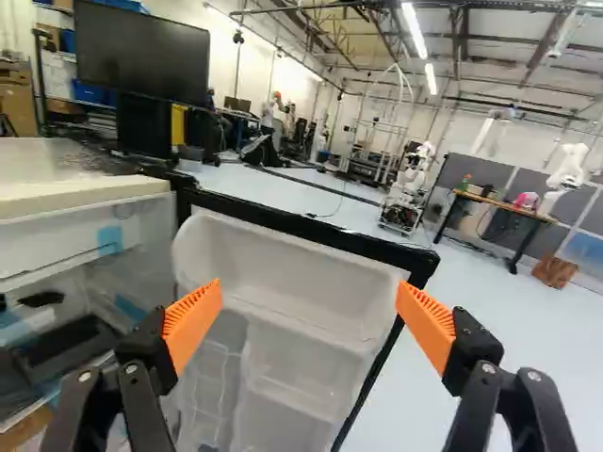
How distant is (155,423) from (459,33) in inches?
285.82

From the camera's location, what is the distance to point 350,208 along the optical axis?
383.0 cm

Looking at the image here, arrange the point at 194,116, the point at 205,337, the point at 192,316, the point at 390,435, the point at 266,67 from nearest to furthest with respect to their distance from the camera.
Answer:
the point at 192,316 < the point at 205,337 < the point at 390,435 < the point at 194,116 < the point at 266,67

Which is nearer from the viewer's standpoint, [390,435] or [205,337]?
[205,337]

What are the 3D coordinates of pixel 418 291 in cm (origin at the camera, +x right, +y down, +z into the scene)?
(7.7, 4.0, 16.1)

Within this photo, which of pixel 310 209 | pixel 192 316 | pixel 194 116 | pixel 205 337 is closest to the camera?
pixel 192 316

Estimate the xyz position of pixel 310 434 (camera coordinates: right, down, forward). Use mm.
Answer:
(0, 419, 470)

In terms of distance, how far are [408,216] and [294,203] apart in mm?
1641

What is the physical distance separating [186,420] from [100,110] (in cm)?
481.0

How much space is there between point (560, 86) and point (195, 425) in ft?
28.676

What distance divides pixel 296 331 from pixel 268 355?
0.093 meters

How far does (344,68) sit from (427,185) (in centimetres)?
660.7

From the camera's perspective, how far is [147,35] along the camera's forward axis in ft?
6.907

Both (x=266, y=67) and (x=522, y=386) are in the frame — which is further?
(x=266, y=67)

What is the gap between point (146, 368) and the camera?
10.2 cm

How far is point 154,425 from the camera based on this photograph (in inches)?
3.17

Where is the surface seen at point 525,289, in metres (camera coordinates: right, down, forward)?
(2.262, 0.567, 2.332)

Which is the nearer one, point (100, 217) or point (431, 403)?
point (100, 217)

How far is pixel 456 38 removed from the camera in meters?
4.891

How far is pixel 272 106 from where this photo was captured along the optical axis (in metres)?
5.316

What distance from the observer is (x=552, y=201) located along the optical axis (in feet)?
7.754

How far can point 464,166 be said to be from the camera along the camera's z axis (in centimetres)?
304.6

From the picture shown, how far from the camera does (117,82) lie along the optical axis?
2439 millimetres
